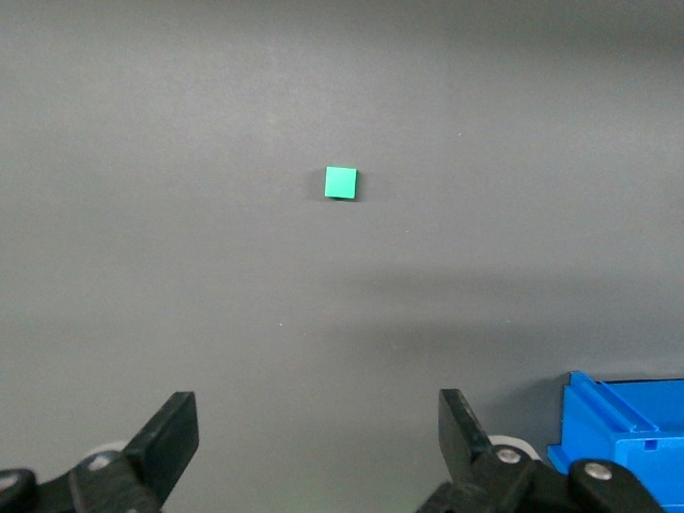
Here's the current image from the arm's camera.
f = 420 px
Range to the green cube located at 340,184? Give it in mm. ~498 mm
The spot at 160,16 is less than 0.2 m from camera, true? No
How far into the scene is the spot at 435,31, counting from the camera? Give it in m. ~0.492 m
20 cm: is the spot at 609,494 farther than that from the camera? No
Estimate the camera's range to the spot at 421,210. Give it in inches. ~20.9 in
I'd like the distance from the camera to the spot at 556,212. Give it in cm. ~52.9 cm
